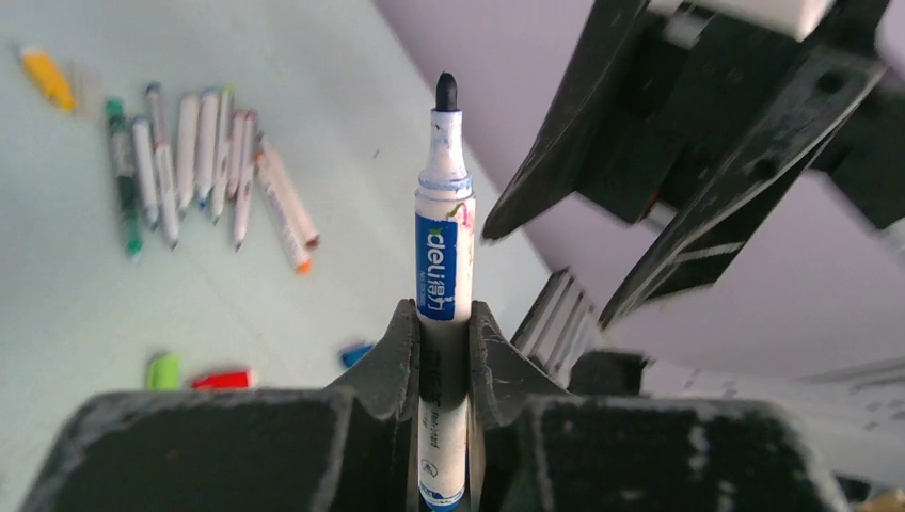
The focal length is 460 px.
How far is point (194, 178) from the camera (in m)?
0.338
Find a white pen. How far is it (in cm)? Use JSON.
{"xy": [190, 101], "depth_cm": 35.5}
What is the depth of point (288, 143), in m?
0.423
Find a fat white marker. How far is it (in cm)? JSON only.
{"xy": [444, 194], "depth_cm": 10.6}
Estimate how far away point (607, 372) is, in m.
0.414
